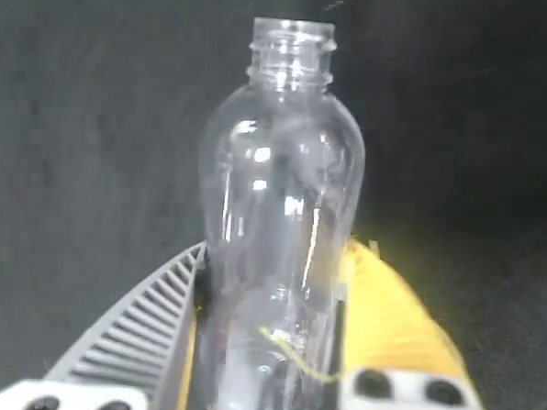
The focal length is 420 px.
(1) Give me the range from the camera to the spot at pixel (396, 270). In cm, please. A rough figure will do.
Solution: 14 centimeters
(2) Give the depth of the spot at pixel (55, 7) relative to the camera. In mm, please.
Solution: 125 millimeters
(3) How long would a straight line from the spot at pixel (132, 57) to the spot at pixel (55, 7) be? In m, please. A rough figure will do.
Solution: 0.03 meters
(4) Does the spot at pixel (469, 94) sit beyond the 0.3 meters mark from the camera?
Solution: Nope
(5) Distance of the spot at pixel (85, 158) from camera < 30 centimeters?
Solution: Yep
